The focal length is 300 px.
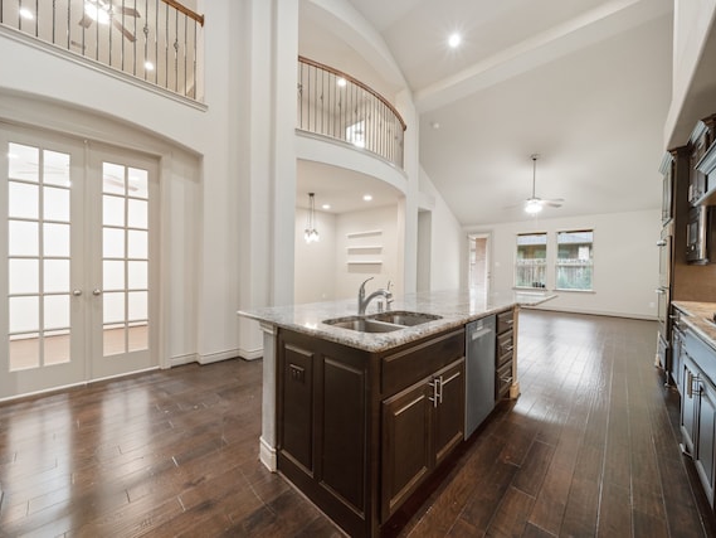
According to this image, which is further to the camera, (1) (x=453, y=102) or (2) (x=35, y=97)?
(1) (x=453, y=102)

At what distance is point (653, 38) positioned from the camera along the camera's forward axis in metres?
4.11

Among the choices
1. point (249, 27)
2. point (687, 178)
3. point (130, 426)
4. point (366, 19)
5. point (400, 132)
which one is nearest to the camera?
point (130, 426)

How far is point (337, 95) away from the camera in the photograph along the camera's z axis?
676 cm

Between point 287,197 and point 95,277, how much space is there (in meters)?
2.22

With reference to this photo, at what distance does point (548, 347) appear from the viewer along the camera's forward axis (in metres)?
4.65

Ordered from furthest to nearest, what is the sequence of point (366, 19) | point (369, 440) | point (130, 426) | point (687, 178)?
1. point (366, 19)
2. point (687, 178)
3. point (130, 426)
4. point (369, 440)

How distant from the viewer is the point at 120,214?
127 inches

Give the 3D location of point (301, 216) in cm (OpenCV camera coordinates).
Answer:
(-140, -131, 736)

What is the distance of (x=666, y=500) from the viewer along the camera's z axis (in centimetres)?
164

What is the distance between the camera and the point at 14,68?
241cm

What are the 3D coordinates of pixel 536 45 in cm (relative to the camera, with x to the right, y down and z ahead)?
(266, -333, 449)

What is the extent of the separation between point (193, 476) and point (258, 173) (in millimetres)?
3122

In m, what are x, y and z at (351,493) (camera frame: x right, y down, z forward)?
(-0.03, 1.03, 1.37)

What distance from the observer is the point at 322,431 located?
59.5 inches

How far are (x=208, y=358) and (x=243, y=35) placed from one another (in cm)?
405

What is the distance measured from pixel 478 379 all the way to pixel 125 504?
220 centimetres

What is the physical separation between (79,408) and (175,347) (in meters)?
1.08

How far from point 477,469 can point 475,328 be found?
0.86 metres

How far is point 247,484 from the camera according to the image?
1.69m

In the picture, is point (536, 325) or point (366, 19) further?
point (536, 325)

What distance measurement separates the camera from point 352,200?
6616 mm

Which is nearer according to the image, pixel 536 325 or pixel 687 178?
pixel 687 178
